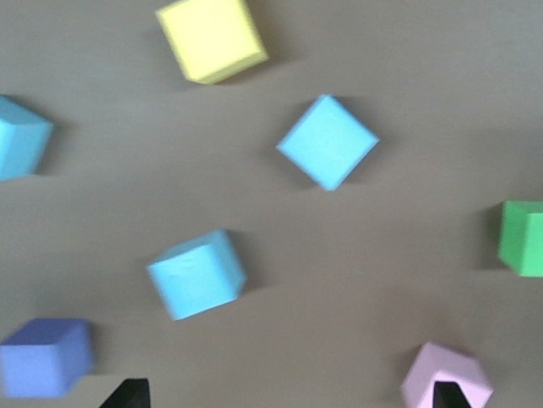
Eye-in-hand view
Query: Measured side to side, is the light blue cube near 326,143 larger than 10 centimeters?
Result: no
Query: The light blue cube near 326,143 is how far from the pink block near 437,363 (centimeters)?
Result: They're about 24.9 centimeters apart.
